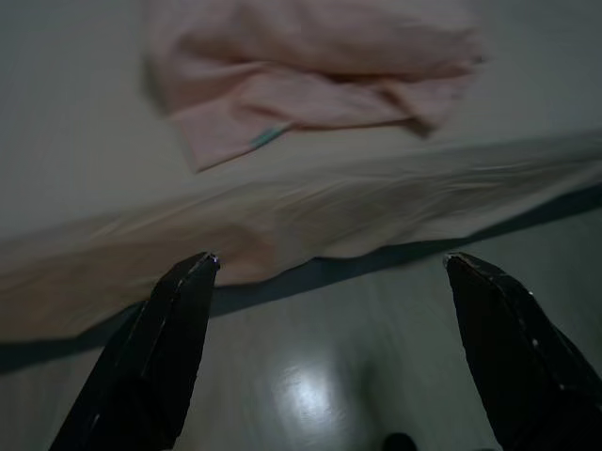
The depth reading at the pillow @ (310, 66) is 46.9 cm.
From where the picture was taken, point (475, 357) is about 9.5 cm away.
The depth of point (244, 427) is 70.4 cm.
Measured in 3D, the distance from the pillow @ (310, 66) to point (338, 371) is 57.3 cm.
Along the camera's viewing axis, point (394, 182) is 52.1 cm out.
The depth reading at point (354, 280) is 85.5 cm.
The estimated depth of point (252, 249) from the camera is 54.3 cm.
